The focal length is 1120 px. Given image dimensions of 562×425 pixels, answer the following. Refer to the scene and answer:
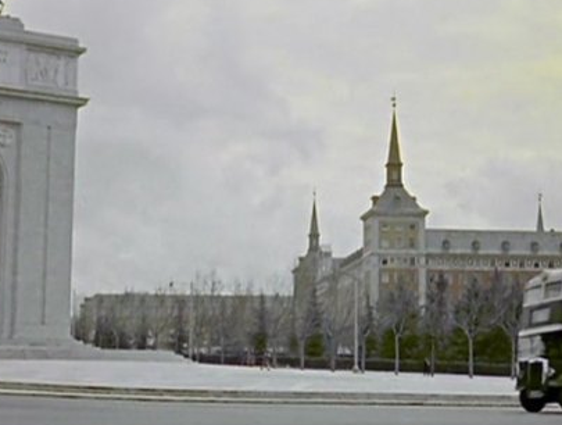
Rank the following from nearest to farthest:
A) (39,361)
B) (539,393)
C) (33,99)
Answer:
(539,393), (39,361), (33,99)

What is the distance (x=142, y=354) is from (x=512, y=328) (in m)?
24.7

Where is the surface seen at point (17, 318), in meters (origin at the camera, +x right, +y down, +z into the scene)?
(-12.36, 5.00, 53.44)

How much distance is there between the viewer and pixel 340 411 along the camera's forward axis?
24582 mm

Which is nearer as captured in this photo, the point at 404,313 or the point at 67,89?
the point at 67,89

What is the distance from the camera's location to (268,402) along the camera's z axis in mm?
29238

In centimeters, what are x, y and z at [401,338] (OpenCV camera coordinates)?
(821, 855, 7586)

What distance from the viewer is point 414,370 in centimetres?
7037

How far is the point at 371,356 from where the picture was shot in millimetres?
78506

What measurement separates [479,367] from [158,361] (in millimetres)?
24611

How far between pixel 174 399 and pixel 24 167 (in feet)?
92.1

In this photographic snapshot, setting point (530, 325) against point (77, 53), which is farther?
point (77, 53)

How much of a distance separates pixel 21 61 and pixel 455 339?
34.9m

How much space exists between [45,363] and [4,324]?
13.2 m

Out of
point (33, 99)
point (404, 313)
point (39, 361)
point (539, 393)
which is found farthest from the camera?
point (404, 313)

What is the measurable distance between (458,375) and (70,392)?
32.9 m

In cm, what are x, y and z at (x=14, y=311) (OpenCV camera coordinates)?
(-1254, 469, 5365)

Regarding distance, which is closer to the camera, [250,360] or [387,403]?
[387,403]

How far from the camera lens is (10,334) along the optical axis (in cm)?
5348

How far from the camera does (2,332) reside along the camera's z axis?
5382 cm

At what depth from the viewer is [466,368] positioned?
6647cm

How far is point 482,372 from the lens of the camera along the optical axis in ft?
218

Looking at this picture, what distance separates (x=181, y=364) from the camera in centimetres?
4620
